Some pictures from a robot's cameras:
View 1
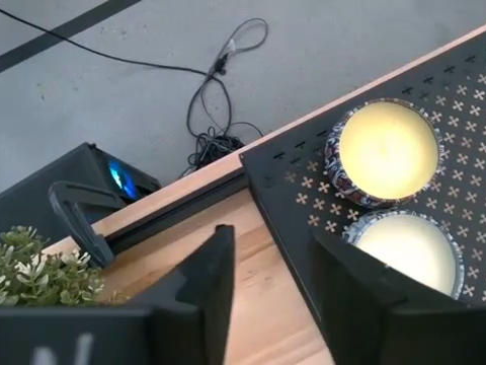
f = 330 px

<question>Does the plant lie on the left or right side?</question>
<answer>Left</answer>
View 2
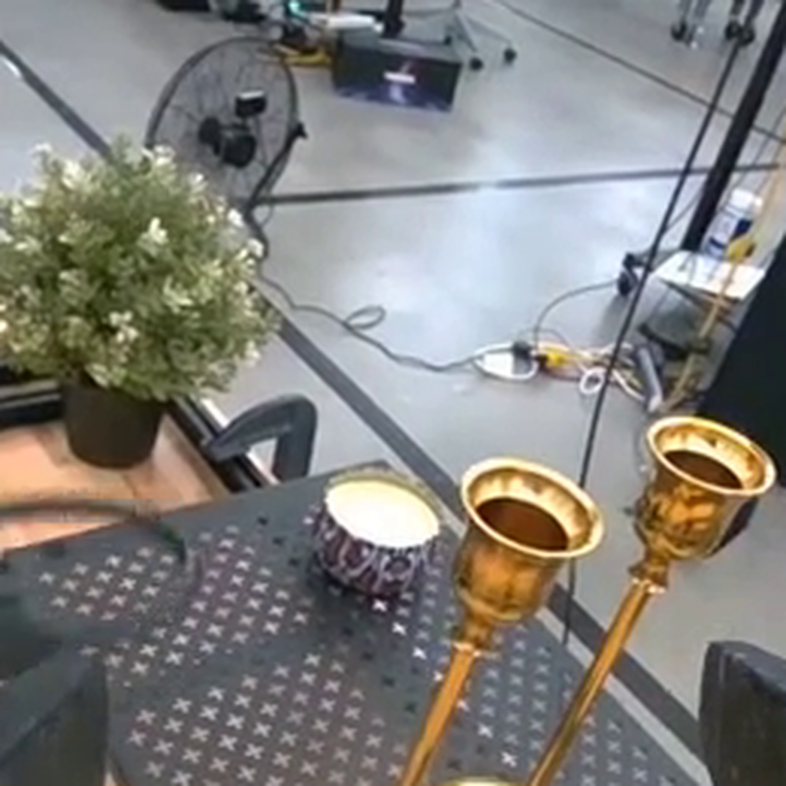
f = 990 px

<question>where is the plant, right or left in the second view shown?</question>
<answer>Left</answer>
